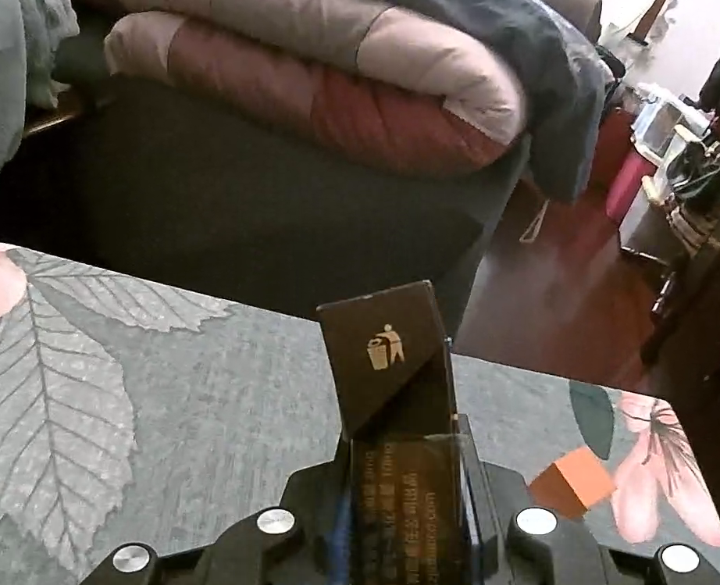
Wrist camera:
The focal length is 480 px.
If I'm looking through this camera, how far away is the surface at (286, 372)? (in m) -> 0.272 m
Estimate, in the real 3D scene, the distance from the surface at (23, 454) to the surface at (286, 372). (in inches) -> 6.2 in
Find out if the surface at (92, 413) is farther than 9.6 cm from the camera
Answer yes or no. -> yes
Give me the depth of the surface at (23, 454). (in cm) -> 17.9 cm
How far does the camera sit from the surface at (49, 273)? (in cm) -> 26.3 cm
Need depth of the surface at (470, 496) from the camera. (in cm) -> 8.6 cm
